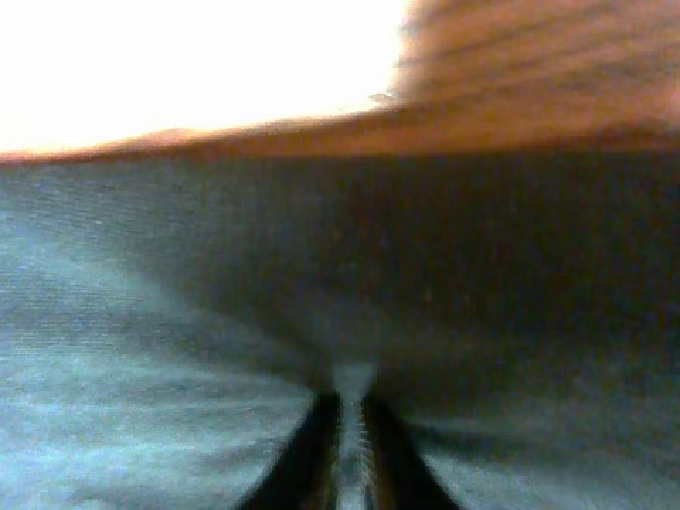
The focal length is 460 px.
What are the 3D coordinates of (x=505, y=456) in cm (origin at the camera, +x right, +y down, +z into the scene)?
(3.6, 4.4, 10.0)

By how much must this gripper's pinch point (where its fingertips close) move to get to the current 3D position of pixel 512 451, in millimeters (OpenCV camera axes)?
(35, 8, 3)

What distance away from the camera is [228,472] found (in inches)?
4.82

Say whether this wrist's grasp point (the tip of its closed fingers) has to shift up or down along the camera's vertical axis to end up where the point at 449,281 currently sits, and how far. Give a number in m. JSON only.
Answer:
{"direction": "up", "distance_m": 0.030}

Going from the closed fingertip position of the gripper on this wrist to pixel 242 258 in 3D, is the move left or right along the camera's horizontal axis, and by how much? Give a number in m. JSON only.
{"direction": "left", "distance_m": 0.019}

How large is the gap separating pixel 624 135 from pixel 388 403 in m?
0.065

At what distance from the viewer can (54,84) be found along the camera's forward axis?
0.068 meters

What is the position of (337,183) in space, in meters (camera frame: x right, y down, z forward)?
(0.000, -0.011, 0.070)

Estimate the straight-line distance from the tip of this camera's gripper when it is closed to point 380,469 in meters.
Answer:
0.031

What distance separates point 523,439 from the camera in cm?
9.6

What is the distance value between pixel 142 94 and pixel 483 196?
0.171ft

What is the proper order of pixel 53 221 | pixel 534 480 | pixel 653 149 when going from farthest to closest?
pixel 534 480 > pixel 53 221 > pixel 653 149

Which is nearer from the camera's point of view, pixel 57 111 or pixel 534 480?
pixel 57 111

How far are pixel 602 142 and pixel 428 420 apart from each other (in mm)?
64

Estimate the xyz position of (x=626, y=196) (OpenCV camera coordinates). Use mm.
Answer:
(41, -8, 64)

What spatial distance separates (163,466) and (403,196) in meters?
0.104

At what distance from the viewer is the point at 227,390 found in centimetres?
10.2

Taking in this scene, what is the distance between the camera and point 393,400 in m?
0.095

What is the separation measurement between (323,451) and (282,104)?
5.1 cm

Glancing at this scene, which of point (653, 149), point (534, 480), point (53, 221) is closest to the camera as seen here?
point (653, 149)

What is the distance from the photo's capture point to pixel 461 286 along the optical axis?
0.077 meters

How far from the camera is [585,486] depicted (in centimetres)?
10.2

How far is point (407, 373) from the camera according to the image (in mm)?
90

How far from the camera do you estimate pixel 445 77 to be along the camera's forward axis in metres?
0.059

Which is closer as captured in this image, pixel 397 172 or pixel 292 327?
pixel 397 172

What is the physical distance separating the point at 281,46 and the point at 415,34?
0.018m

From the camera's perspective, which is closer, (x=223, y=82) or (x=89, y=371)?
(x=223, y=82)
